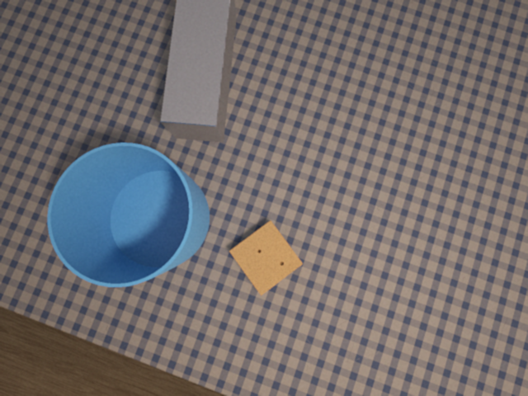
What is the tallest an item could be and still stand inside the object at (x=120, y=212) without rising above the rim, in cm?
10
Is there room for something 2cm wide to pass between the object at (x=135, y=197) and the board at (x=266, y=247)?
Yes
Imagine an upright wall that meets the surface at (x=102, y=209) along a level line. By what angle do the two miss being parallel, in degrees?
2
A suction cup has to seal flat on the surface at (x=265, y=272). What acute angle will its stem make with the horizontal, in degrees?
90
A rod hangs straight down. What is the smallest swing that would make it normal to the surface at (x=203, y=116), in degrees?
0
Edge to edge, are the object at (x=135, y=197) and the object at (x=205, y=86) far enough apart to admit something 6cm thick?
No
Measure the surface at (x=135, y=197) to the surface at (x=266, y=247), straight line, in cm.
18
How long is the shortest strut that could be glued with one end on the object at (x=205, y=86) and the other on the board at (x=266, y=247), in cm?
12
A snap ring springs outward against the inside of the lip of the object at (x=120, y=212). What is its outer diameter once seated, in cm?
13
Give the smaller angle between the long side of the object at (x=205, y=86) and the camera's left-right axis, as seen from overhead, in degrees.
85
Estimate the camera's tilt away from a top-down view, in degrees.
7
